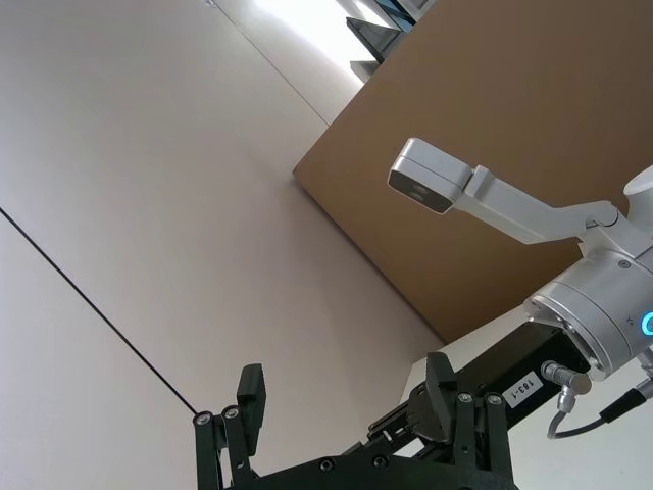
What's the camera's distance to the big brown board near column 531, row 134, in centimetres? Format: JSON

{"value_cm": 72.3}

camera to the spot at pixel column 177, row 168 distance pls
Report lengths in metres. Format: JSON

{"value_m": 0.734}

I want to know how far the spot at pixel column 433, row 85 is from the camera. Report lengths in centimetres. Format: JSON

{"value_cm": 74.8}

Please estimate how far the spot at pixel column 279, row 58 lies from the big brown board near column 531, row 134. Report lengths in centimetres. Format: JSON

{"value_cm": 78.2}

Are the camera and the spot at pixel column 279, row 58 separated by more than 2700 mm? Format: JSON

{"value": false}

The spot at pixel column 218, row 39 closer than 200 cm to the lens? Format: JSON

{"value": true}

